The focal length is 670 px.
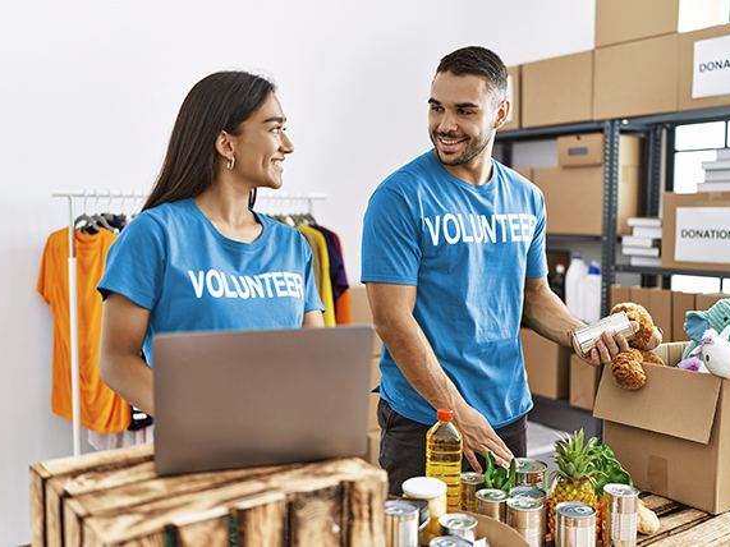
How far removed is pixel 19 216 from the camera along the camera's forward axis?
266 cm

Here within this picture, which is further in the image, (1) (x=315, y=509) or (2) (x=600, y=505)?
(2) (x=600, y=505)

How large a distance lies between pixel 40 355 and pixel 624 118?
2.76m

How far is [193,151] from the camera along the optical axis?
1295 mm

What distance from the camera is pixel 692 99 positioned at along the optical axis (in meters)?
2.80

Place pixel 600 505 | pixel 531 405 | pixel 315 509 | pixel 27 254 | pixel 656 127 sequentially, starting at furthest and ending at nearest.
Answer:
pixel 656 127, pixel 27 254, pixel 531 405, pixel 600 505, pixel 315 509

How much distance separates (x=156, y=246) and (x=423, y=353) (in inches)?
22.5

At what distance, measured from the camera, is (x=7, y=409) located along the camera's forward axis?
2688mm

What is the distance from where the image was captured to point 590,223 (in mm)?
3308

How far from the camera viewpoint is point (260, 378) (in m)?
0.77

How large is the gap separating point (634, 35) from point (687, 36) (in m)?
0.26

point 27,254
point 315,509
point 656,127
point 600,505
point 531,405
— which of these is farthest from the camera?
point 656,127

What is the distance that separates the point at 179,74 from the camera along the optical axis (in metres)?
3.06

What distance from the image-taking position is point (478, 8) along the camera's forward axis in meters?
3.99

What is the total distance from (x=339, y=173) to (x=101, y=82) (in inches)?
49.3

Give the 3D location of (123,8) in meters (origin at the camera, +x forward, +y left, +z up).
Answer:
(2.88, 1.03, 1.14)

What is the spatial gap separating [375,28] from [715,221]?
2.02 metres

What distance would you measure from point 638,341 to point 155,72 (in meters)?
2.41

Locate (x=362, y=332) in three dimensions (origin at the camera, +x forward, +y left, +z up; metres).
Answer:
(0.80, 0.00, -0.07)

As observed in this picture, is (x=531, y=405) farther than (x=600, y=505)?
Yes

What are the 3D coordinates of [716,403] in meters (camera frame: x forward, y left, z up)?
(1.27, -0.67, -0.25)

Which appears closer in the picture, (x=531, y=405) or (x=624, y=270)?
(x=531, y=405)

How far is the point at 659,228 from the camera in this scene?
3.05 meters
